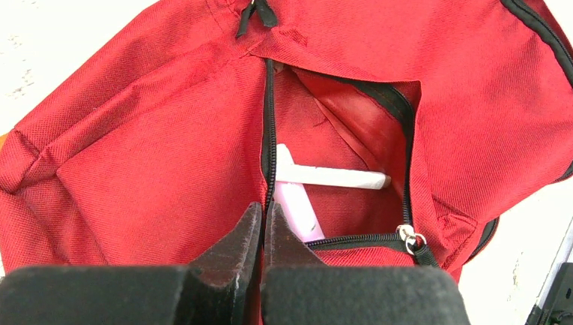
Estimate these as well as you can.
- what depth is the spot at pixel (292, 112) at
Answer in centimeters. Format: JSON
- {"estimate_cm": 25.5}
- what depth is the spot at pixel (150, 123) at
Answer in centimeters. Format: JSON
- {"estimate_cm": 21.2}
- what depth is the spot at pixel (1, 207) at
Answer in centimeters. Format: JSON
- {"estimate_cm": 18.7}
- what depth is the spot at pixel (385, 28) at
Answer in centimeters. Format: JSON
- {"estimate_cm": 25.2}
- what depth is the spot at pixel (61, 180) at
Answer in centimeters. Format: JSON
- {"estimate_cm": 19.4}
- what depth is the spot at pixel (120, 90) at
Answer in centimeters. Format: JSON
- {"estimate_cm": 22.0}
